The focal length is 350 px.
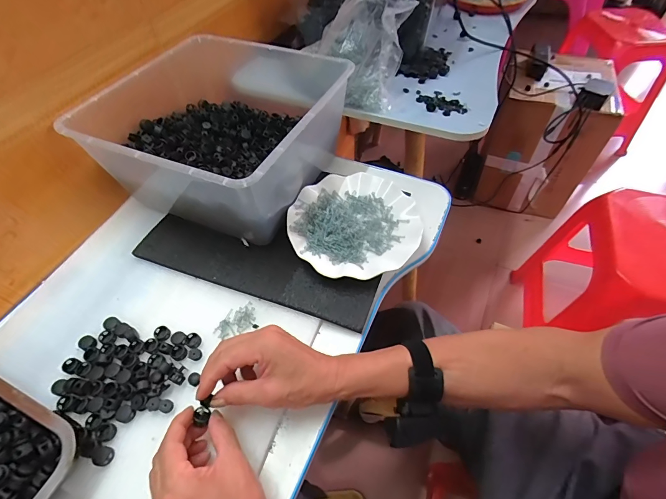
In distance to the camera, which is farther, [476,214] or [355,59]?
[476,214]

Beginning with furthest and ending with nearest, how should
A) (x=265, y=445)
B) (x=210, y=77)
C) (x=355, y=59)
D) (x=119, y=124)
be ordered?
(x=210, y=77), (x=355, y=59), (x=119, y=124), (x=265, y=445)

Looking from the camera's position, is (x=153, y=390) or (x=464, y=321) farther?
(x=464, y=321)

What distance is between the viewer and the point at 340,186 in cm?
54.0

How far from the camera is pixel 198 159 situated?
21.74 inches

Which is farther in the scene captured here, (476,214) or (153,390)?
(476,214)

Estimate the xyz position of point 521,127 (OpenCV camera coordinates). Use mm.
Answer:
(614, -393, 1121)

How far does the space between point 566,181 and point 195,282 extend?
49.93 inches

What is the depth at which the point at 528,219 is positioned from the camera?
1334 mm

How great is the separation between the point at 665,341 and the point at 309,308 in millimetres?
339

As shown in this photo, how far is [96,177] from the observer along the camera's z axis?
1.704 feet

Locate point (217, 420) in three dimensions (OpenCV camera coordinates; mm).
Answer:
(-112, 168, 341)

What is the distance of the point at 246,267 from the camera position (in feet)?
1.56

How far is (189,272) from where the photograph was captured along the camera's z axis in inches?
18.96

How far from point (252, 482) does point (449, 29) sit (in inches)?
37.12

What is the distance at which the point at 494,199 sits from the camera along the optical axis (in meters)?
1.29

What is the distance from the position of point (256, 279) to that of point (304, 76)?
0.38 metres

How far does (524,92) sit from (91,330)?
1.22 m

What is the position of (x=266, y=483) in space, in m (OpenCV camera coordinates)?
(-0.065, 0.230, 0.338)

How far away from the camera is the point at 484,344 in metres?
0.35

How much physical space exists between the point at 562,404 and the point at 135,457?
16.91 inches

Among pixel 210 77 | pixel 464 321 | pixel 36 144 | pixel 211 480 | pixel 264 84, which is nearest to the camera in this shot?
pixel 211 480

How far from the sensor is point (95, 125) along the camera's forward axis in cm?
49.5
